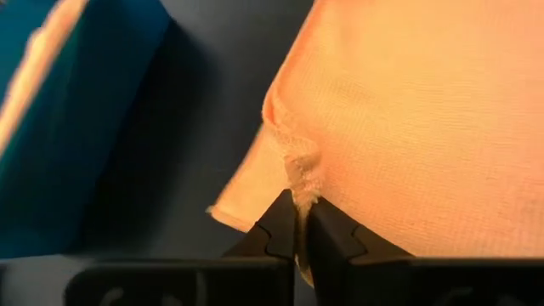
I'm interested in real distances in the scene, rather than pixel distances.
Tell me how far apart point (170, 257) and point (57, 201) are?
0.102 m

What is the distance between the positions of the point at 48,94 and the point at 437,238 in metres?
0.241

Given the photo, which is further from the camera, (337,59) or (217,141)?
(217,141)

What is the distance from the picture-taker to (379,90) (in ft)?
0.448

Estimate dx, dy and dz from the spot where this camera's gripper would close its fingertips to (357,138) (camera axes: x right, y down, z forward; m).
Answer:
(0.030, -0.027, 0.022)

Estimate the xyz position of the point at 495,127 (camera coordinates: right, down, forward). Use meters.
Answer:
(0.091, -0.012, 0.112)

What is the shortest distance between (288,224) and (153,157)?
6.64 inches

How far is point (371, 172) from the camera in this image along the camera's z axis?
12.2 centimetres

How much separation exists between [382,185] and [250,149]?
0.085m

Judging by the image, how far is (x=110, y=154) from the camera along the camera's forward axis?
0.233 m

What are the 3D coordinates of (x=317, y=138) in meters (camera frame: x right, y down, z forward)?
(0.022, -0.009, 0.138)

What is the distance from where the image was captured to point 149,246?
0.181 m

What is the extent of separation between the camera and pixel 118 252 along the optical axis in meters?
0.190

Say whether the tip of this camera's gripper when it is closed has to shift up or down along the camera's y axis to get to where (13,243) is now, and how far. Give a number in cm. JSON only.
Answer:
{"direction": "down", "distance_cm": 3.8}

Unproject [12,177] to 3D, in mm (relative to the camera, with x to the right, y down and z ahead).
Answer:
(-165, 14, 171)

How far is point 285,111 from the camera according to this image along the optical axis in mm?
152

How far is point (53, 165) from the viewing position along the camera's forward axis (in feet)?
0.633

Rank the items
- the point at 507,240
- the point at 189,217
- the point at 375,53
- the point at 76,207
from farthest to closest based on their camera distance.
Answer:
1. the point at 76,207
2. the point at 189,217
3. the point at 375,53
4. the point at 507,240

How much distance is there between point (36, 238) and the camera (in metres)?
0.188

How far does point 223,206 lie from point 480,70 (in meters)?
0.149

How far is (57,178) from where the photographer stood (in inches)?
7.71

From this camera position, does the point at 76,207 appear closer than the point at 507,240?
No

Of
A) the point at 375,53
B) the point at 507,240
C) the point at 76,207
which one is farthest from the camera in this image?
the point at 76,207

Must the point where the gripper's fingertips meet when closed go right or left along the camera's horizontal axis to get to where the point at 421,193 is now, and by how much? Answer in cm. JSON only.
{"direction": "right", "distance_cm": 5.0}

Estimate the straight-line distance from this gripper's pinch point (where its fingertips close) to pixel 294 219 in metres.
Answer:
0.031

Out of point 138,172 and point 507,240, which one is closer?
point 507,240

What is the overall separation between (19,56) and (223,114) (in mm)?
276
